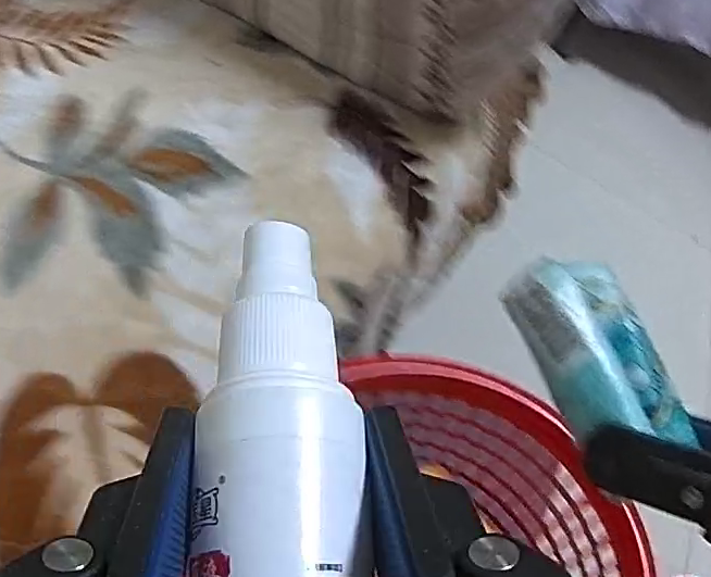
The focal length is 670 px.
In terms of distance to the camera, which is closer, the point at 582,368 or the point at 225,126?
the point at 582,368

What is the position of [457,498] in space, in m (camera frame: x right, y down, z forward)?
(0.016, 0.031, 0.096)

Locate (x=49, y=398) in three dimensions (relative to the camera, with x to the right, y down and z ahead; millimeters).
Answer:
(-125, 47, 253)

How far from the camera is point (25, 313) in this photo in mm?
273

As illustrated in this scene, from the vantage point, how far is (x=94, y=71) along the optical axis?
1.378 feet

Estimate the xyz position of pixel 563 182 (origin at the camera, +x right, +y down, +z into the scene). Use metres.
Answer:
(0.431, -0.213, 1.318)

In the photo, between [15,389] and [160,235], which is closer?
[15,389]

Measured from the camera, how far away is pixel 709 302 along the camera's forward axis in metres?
1.191

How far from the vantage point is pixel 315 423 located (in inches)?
4.07

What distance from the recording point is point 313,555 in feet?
0.301

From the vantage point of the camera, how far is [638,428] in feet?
0.577

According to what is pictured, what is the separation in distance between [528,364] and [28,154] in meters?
0.789

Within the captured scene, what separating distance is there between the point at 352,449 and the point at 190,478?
0.027 m

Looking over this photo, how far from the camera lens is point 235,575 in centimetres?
9.0

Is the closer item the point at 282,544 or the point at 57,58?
the point at 282,544

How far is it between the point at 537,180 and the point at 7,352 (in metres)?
1.186

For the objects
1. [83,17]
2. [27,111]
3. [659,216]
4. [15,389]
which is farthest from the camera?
[659,216]

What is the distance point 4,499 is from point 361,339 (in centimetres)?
21.7

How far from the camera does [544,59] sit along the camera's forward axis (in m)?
1.734

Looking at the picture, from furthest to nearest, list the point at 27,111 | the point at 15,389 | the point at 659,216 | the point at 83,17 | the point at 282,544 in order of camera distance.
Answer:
the point at 659,216 → the point at 83,17 → the point at 27,111 → the point at 15,389 → the point at 282,544

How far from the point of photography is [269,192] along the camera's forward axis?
37.9 cm

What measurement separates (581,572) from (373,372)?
5.83 inches

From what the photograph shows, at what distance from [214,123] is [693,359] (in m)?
0.978
